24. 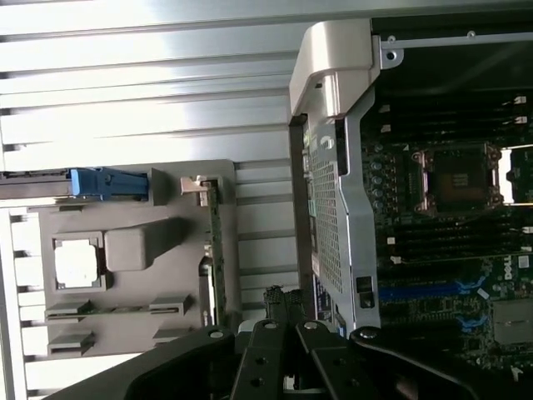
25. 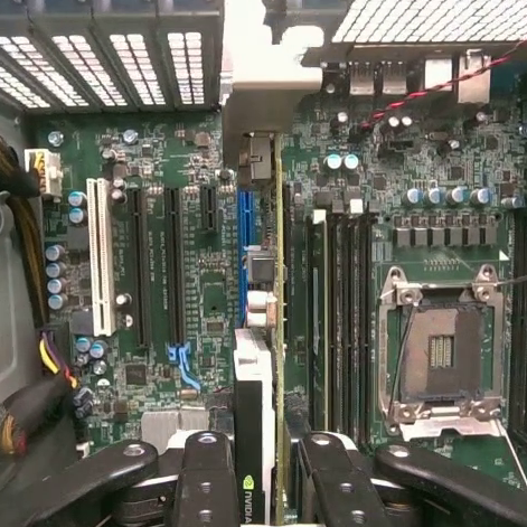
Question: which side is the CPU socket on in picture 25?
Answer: Right.

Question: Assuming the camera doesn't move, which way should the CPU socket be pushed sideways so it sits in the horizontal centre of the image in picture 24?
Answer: Left.

